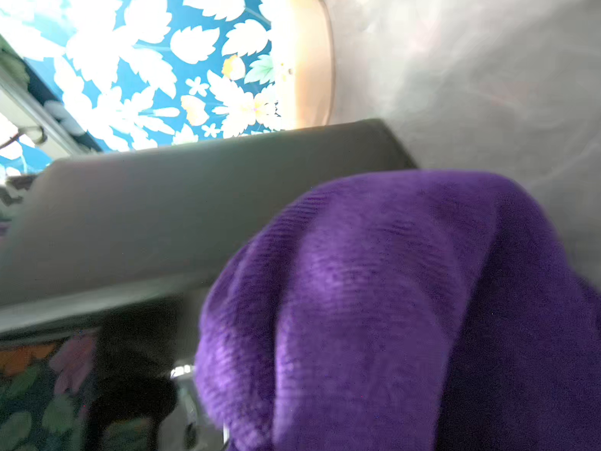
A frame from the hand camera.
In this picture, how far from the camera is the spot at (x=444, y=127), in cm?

Looks like 11.4 cm.

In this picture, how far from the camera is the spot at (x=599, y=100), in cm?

Looks like 6.0 cm.

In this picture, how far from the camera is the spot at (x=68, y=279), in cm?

Looks like 10.4 cm.

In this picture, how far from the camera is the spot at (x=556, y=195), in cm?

Looks like 7.4 cm.

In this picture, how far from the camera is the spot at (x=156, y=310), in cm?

Looks like 10.8 cm.

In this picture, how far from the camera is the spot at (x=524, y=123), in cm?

Looks like 8.0 cm.

